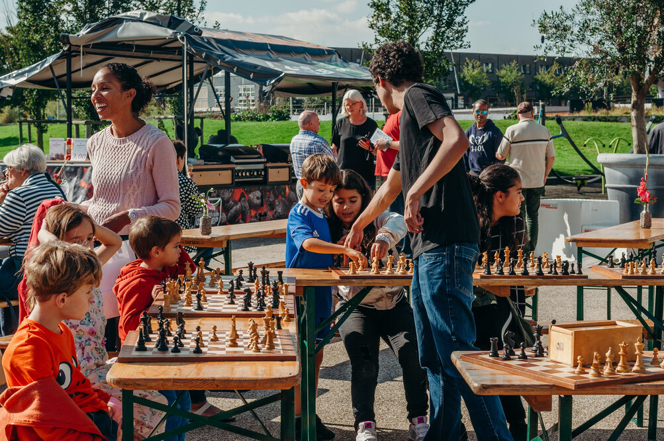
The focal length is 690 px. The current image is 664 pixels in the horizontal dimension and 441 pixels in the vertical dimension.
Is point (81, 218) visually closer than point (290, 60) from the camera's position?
Yes

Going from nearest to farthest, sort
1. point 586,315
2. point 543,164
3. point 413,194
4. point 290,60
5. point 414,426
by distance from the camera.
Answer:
point 413,194 < point 414,426 < point 586,315 < point 543,164 < point 290,60

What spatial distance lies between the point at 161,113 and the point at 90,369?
17019 millimetres

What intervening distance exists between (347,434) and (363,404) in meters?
0.42

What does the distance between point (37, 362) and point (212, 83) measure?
15033 millimetres

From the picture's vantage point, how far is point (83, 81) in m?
15.8

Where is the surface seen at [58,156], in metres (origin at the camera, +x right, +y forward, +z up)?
(-4.56, 11.41, 1.06)

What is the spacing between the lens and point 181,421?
314cm

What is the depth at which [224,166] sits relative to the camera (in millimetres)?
11828

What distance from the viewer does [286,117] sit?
144 ft

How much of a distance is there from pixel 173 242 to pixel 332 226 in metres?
1.17

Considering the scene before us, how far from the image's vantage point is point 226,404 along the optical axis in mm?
4508

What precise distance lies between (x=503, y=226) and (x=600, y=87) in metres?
17.7

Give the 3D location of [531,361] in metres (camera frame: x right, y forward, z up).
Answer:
(0.72, 2.48, -0.51)

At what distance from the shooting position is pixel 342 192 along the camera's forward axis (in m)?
4.17

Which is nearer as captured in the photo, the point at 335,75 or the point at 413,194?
the point at 413,194

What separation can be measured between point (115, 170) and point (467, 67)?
76.0 m

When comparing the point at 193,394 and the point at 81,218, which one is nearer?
the point at 81,218

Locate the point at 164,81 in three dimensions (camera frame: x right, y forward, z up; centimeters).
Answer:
(-419, 1712, 347)

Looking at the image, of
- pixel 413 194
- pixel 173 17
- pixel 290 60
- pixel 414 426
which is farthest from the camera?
pixel 290 60

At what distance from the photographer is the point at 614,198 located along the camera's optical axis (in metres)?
9.53

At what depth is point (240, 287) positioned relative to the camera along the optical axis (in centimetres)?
346

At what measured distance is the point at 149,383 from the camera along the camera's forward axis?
2078 millimetres
